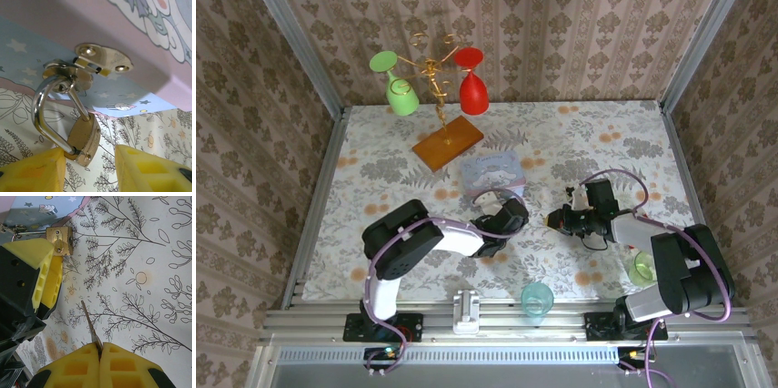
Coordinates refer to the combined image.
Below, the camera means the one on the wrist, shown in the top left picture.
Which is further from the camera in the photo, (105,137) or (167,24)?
(105,137)

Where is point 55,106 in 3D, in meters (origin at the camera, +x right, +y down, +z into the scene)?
(-0.028, 0.007, 0.106)

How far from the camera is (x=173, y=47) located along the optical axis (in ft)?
0.217

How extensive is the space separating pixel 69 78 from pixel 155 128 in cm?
15.7

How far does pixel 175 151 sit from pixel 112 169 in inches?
4.73

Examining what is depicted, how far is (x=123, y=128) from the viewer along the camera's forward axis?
0.150 meters

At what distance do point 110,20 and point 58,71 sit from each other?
0.028 meters

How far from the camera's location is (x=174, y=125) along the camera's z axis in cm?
22.4

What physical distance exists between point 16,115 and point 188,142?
0.253 m

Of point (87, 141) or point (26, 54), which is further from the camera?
point (87, 141)

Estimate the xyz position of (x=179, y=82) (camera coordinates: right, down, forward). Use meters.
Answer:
(0.033, -0.005, 0.063)

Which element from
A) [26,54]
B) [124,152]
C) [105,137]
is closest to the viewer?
[26,54]

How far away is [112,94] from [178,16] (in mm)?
52

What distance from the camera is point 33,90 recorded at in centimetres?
8.8

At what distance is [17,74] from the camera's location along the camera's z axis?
0.070 metres

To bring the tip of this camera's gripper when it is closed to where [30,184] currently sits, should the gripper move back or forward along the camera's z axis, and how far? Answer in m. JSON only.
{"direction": "back", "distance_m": 0.036}

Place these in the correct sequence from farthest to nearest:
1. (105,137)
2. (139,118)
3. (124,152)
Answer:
(139,118) > (105,137) > (124,152)

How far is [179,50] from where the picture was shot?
7.1 centimetres

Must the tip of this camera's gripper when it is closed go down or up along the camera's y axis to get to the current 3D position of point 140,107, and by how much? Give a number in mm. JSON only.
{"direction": "up", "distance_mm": 27}

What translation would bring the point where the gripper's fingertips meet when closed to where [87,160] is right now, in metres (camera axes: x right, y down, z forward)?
(-0.002, 0.005, 0.001)

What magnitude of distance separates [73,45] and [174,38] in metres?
0.048

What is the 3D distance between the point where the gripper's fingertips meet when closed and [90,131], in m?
0.013

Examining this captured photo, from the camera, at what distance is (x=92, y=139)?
0.095 metres

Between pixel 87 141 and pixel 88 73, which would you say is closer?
pixel 88 73

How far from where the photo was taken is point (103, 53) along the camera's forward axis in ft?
0.156

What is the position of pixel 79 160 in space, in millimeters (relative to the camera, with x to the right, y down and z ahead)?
(-9, 38, 90)

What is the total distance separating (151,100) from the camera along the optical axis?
91mm
